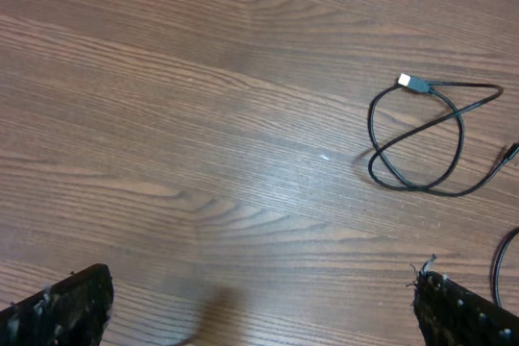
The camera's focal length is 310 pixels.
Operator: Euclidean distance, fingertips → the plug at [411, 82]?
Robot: Close to 39.1 cm.
